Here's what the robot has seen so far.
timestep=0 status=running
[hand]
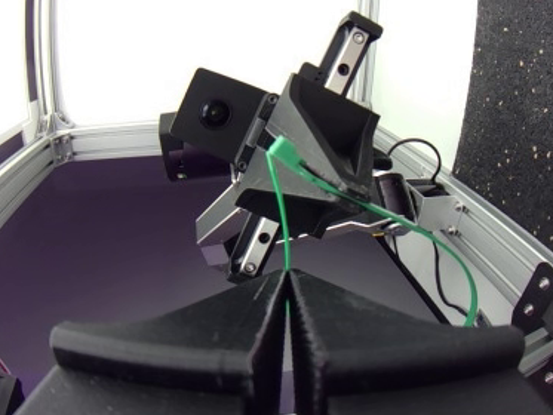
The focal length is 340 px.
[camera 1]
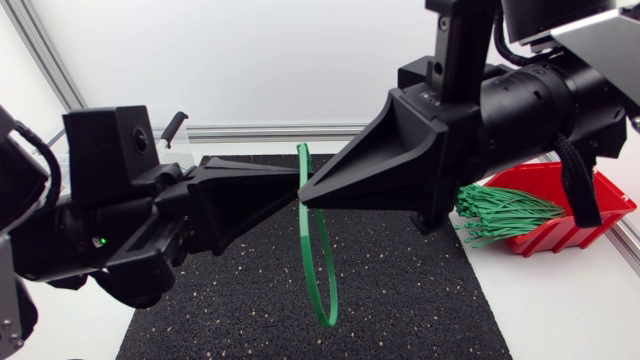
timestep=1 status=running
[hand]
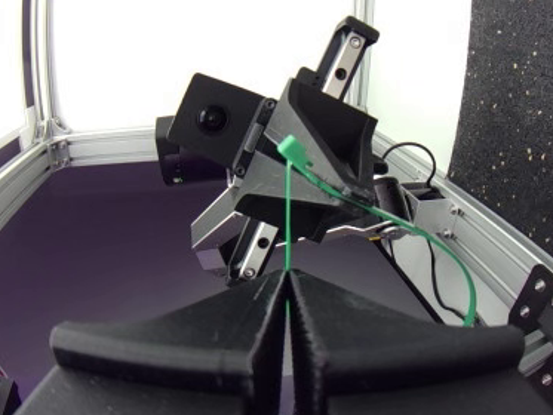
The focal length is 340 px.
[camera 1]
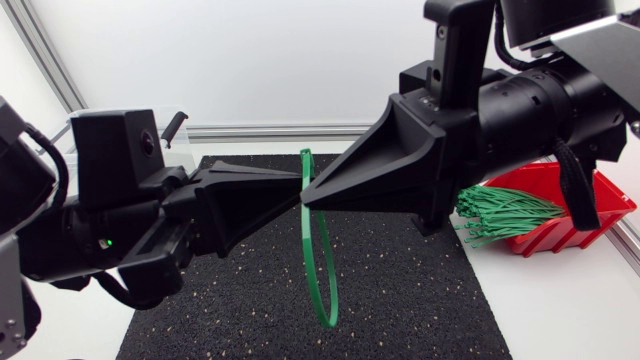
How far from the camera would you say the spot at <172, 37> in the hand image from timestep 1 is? Its depth is about 64.9 centimeters.
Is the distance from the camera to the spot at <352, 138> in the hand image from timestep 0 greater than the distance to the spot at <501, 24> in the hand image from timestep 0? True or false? false
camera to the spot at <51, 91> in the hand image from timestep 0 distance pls Roughly 61.0 centimeters.
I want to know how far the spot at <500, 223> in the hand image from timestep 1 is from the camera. Somewhere near 36.7 centimeters.
